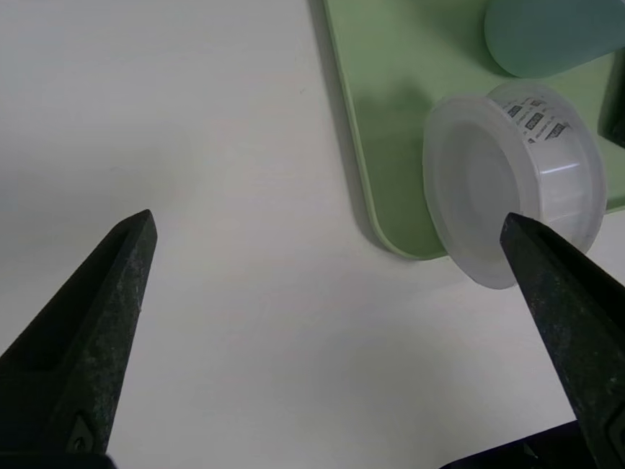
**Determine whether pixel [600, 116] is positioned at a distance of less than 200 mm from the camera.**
no

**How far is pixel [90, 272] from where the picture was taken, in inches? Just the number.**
3.7

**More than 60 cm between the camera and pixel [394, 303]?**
no

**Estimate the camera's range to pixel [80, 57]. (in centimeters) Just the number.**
26.2

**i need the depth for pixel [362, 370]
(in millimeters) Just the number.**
299

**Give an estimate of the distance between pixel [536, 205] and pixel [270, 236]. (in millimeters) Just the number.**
148

